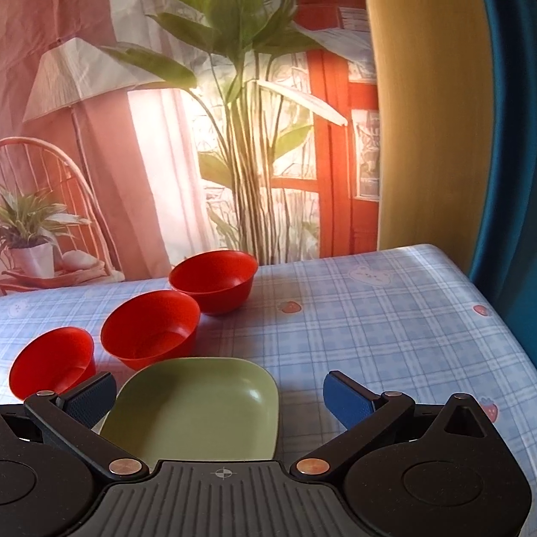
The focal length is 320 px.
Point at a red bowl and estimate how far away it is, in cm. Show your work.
Pixel: (153, 328)
Endpoints: (102, 343), (200, 315)
Span in the image = sqrt((200 - 102)^2 + (343 - 315)^2) = 102 px
Physical span: about 11.6 cm
Distance = focal length * physical span / span in the image = 320 * 11.6 / 102 = 36.4 cm
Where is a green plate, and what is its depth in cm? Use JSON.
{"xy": [181, 409], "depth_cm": 30.4}
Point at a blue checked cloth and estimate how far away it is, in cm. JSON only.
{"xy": [399, 319], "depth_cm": 35.7}
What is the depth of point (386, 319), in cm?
36.2
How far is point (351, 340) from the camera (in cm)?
34.7
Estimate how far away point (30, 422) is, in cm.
7.5
